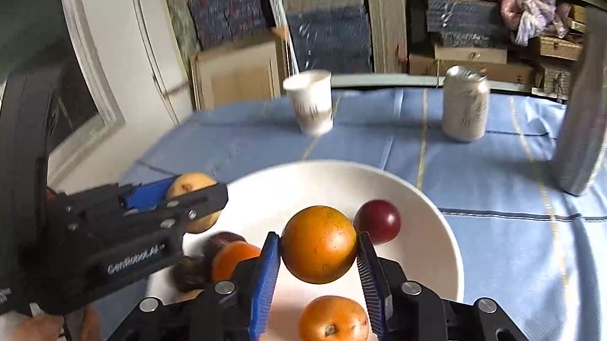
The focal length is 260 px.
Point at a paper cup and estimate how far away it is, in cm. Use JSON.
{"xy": [309, 89], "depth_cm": 35.0}
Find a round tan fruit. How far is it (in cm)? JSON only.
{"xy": [332, 322], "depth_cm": 13.5}
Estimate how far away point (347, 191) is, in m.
0.260
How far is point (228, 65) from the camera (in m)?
1.235
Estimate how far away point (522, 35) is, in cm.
67.7
